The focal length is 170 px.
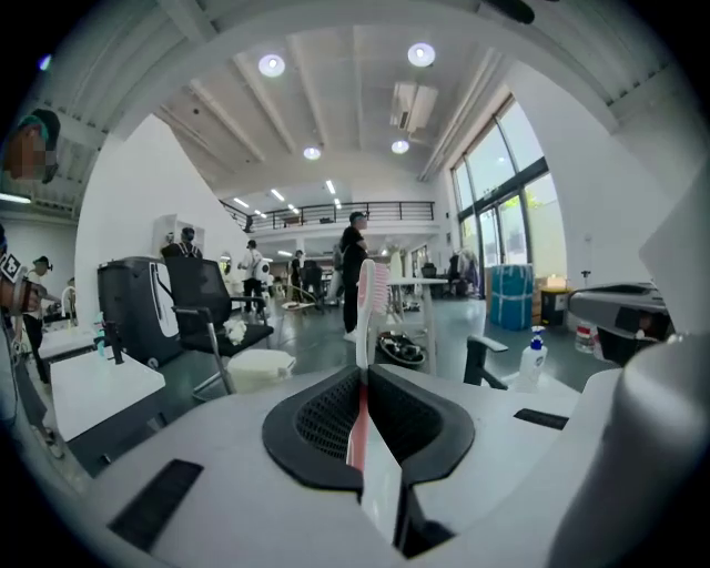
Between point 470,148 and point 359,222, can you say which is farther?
point 470,148

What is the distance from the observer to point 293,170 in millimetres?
5266

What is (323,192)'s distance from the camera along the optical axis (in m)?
5.95

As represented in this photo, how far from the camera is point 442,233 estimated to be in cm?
545.7

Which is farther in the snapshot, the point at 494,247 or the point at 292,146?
the point at 292,146

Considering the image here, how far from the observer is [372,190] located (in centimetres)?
554.2

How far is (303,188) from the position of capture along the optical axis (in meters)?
5.80

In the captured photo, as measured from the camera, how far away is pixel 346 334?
1949 millimetres

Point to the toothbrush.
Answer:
(372, 298)

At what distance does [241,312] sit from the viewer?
3.49 meters

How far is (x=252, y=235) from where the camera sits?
5.60 meters

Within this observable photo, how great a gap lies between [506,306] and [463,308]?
1345 millimetres

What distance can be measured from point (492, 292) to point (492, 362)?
4.523 feet

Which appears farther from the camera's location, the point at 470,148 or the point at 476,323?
the point at 470,148

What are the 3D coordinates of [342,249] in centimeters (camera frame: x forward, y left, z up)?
(194.7, 20.7, 40.8)

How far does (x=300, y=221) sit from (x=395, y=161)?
14.191ft

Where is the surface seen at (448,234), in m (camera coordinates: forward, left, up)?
(5.022, -2.913, 1.607)

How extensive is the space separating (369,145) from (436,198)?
305.0 centimetres
